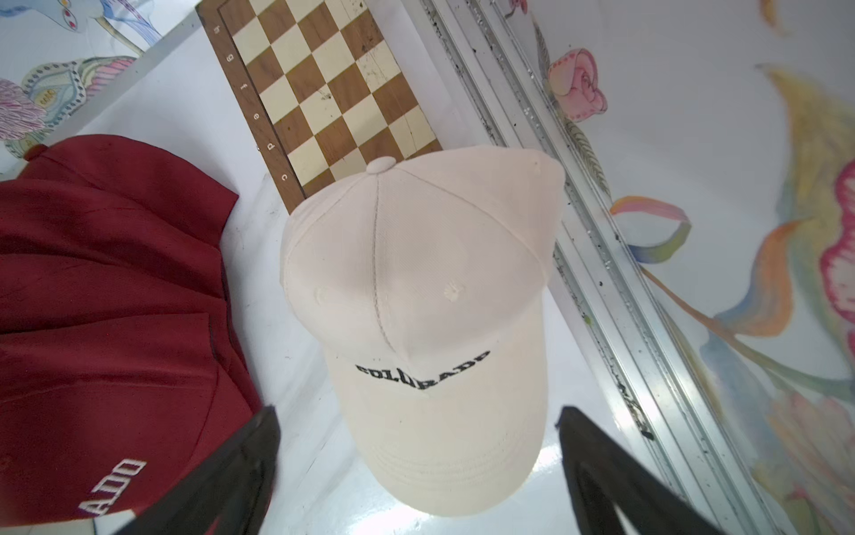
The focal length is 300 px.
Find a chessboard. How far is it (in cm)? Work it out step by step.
Position in the image: (331, 108)
Edge pixels: (242, 110), (387, 45)
Apparent span = √((387 - 242)² + (110 - 45)²) = 159 px
True span ≈ 12.2 cm
Depth = focal length · true span / apparent span = 300 · 12.2 / 159 = 23.0 cm
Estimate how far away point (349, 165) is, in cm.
21.3
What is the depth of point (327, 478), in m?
0.252
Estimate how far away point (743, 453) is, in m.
0.223
